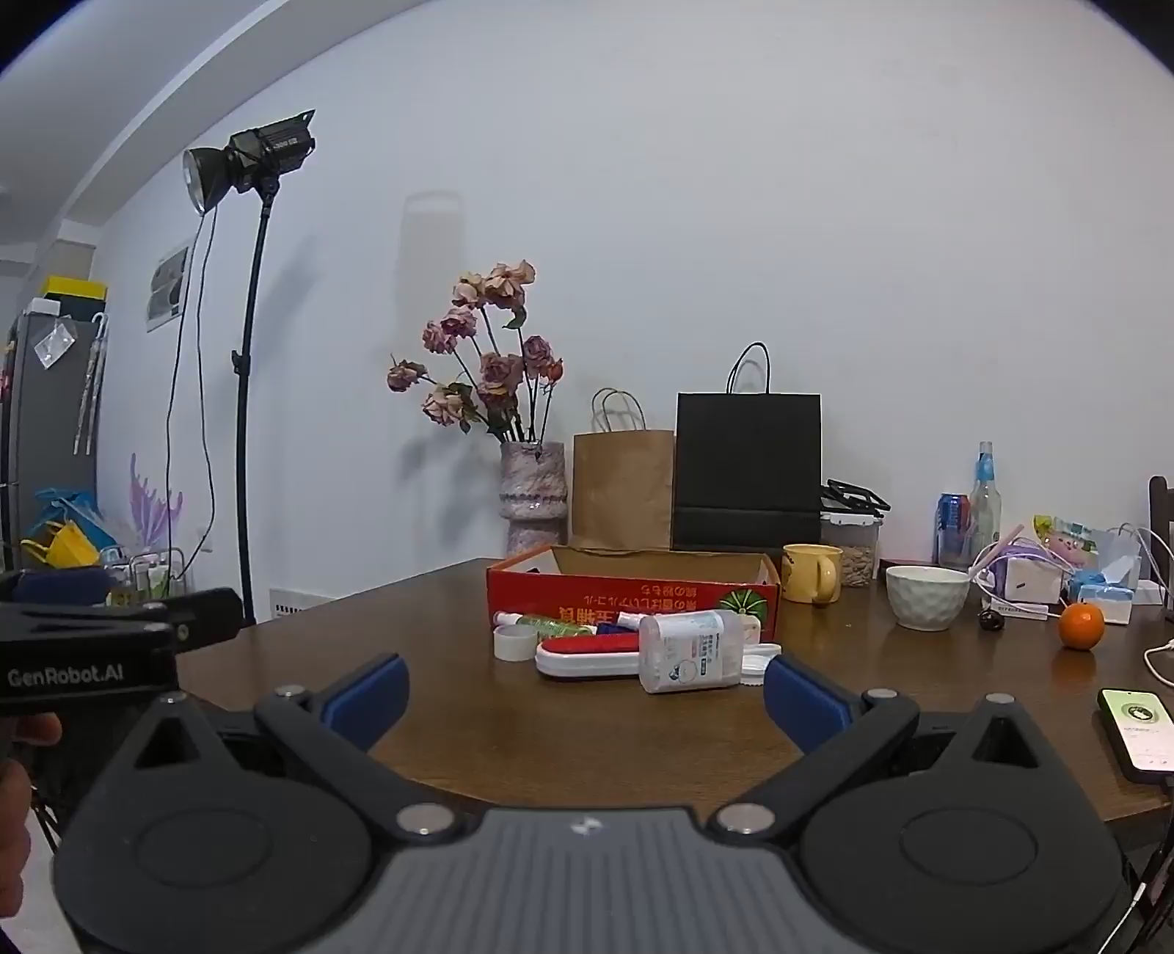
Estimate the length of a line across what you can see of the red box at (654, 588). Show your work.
Real size ≈ 32.9 cm
Edges: (486, 575), (779, 598)
Size in the image = √((779 − 486)² + (598 − 575)²) = 294 px
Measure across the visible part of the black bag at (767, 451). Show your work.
Real size ≈ 25.1 cm
Edges: (675, 448), (820, 454)
Size in the image = √((820 − 675)² + (454 − 448)²) = 145 px
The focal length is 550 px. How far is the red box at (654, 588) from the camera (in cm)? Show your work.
Depth = focal length × real size / size in the image = 550 × 32.9 / 294 = 61.5 cm
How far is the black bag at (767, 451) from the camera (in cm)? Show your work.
Depth = focal length × real size / size in the image = 550 × 25.1 / 145 = 95.2 cm
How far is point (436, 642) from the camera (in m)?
0.575
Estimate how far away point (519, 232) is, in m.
1.098
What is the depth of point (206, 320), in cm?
149.4
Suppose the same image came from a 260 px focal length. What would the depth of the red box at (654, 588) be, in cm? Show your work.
Depth = focal length × real size / size in the image = 260 × 32.9 / 294 = 29.1 cm
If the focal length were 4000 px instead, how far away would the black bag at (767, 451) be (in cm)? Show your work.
Depth = focal length × real size / size in the image = 4000 × 25.1 / 145 = 692.4 cm
